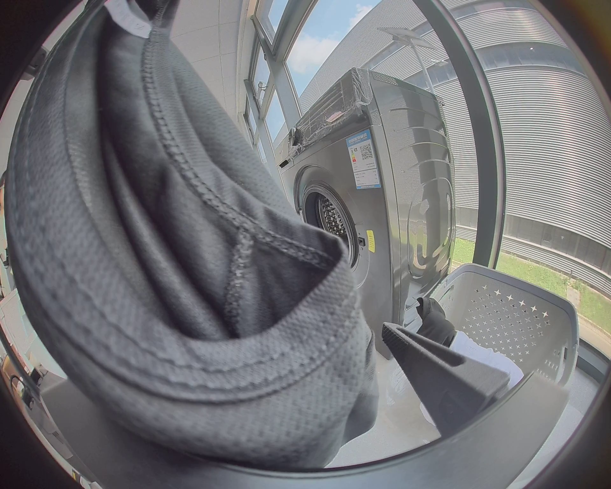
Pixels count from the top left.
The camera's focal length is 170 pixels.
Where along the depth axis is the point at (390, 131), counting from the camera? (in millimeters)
258
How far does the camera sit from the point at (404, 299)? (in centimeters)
40.5
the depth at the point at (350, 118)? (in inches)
10.2
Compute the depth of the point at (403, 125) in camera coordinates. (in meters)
0.263
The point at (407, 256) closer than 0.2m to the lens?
no
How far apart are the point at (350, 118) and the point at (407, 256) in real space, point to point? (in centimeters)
33.1
